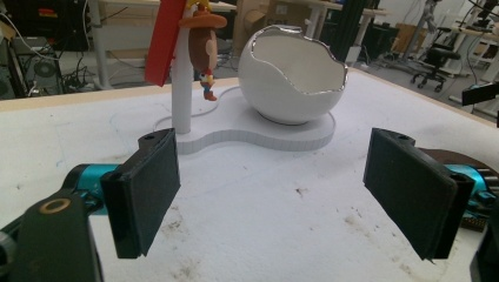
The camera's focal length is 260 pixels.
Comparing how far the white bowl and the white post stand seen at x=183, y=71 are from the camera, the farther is the white bowl.
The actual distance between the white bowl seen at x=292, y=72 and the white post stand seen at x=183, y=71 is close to 7.2 inches.
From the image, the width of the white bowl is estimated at 4.9 inches.
